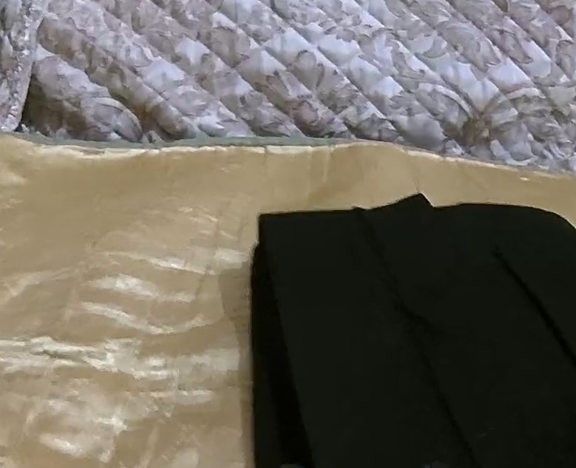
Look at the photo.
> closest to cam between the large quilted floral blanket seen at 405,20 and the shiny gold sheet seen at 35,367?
The shiny gold sheet
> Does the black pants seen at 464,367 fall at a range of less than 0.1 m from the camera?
No
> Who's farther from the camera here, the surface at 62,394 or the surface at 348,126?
The surface at 348,126
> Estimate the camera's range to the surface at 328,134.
0.431 m
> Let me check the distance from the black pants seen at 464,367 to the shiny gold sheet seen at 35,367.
0.196 m
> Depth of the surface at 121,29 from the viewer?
0.394 m
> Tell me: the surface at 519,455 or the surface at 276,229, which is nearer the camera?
The surface at 519,455
